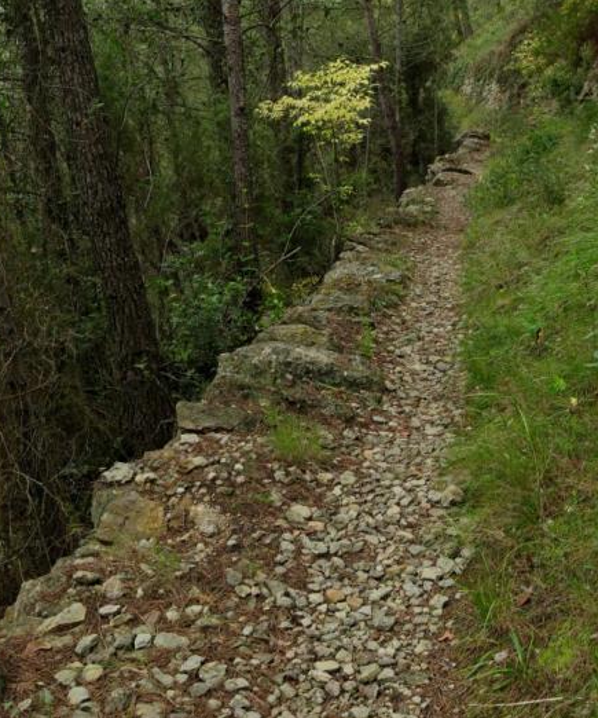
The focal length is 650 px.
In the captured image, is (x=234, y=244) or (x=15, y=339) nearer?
(x=15, y=339)

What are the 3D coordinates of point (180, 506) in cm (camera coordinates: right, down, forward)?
(-72, 89, 398)

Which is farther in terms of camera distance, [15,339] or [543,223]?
[543,223]

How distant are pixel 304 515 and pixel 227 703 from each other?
1.31 metres

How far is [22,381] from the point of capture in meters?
4.61

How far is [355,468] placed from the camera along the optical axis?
4341 millimetres

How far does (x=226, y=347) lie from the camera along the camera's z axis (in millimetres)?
7577

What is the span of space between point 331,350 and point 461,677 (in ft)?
10.8

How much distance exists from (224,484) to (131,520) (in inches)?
23.8

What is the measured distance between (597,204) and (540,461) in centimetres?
342

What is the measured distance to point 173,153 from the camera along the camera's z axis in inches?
378

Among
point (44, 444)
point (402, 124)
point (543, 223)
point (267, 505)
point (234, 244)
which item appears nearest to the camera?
point (267, 505)

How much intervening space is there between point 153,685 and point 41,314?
3.57 meters

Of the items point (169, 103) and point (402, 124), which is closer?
point (169, 103)

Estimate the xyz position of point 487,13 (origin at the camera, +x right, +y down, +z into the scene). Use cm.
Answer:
(956, -1758, 3254)

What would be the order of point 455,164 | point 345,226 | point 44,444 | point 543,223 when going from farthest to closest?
point 455,164
point 345,226
point 543,223
point 44,444

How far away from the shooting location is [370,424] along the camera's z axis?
484 centimetres

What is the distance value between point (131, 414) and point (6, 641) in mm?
3348

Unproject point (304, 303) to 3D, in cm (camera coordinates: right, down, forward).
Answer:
(6, -63, 729)

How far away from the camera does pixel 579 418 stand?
361cm

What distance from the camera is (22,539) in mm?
4397

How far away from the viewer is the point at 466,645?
2.90 metres

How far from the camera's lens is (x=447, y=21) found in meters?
21.6
